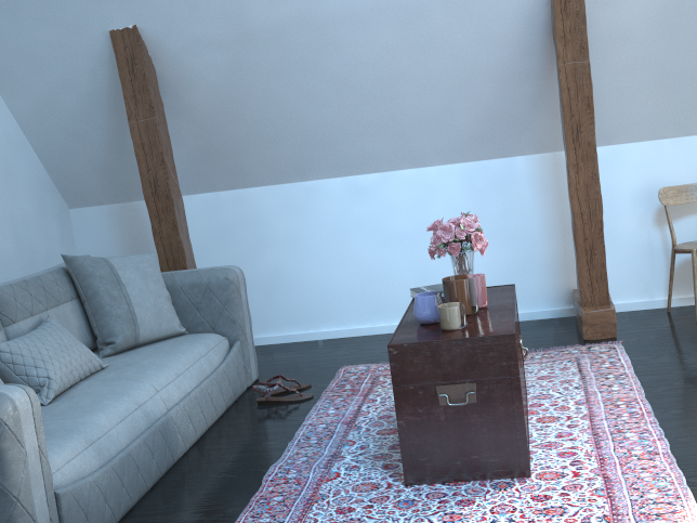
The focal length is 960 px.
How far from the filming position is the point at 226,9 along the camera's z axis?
4.77 meters

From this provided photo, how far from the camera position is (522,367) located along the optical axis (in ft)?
12.2

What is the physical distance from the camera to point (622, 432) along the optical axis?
136 inches

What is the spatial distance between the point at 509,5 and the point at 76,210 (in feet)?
9.55

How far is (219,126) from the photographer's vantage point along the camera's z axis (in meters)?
5.36

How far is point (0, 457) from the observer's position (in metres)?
2.65

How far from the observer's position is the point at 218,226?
5.78 metres

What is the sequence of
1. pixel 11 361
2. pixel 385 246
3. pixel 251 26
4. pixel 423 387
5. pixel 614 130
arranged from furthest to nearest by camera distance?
1. pixel 385 246
2. pixel 614 130
3. pixel 251 26
4. pixel 11 361
5. pixel 423 387

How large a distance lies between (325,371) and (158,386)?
4.14ft

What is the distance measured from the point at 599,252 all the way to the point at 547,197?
25.6 inches

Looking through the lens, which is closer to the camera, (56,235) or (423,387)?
(423,387)

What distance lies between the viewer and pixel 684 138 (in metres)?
5.25

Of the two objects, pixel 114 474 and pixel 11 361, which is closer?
pixel 114 474

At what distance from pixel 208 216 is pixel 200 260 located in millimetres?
275

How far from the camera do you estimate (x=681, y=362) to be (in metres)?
4.27

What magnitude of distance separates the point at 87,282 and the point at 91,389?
0.79 m

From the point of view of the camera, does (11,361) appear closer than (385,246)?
Yes

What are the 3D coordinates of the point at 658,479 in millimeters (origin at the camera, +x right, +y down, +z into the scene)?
(976, 684, 3008)

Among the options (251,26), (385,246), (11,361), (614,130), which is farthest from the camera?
(385,246)

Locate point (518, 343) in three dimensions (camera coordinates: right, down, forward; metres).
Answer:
(0.63, 0.30, 3.52)

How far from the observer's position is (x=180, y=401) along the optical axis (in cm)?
397

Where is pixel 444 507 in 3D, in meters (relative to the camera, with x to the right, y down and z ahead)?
(0.30, 0.77, 3.03)

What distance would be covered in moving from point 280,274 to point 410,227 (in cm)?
83
